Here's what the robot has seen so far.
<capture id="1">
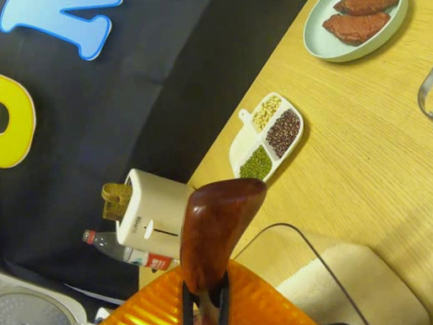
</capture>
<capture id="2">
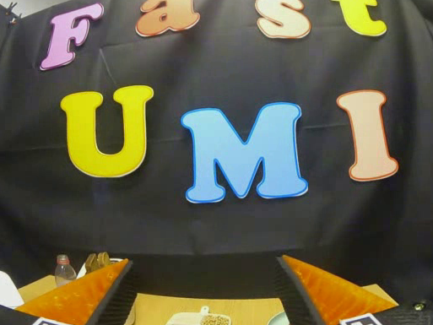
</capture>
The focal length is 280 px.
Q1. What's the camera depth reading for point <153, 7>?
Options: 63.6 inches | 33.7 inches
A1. 33.7 inches

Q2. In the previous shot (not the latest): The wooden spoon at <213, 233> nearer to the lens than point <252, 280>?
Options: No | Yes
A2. Yes

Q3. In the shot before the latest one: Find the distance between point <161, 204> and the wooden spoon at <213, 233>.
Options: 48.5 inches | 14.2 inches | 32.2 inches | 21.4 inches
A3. 14.2 inches

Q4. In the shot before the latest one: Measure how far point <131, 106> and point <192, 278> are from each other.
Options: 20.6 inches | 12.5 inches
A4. 20.6 inches

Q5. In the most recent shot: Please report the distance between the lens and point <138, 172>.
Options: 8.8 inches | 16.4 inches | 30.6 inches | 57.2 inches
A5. 30.6 inches

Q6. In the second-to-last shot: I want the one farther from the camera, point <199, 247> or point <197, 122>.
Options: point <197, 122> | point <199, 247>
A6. point <197, 122>

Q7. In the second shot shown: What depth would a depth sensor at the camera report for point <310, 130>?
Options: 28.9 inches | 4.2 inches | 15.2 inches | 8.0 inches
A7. 28.9 inches

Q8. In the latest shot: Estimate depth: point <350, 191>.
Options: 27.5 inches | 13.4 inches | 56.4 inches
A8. 27.5 inches

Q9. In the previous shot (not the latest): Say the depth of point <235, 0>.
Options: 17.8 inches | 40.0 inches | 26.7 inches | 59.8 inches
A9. 17.8 inches

